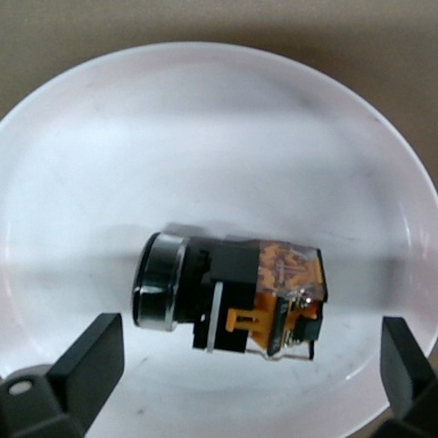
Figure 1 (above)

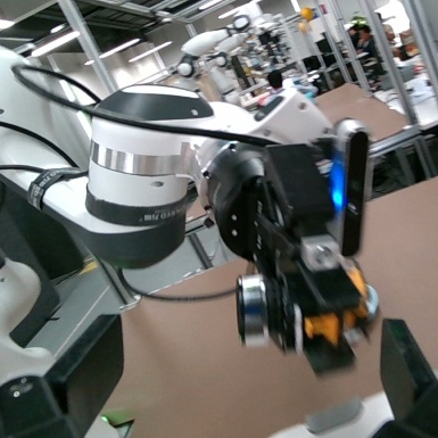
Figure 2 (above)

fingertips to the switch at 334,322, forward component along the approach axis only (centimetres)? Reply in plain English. The forward distance from the fingertips along the tool axis to the switch at 334,322 is 11.2 cm.
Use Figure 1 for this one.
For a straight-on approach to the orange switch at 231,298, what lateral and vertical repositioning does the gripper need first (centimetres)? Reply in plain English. For a straight-on approach to the orange switch at 231,298, shift the end effector 0.7 cm to the left and 1.7 cm up.
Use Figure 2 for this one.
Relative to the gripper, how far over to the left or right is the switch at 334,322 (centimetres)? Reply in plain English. To be in line with the switch at 334,322, the fingertips should slide 4.3 cm to the right.
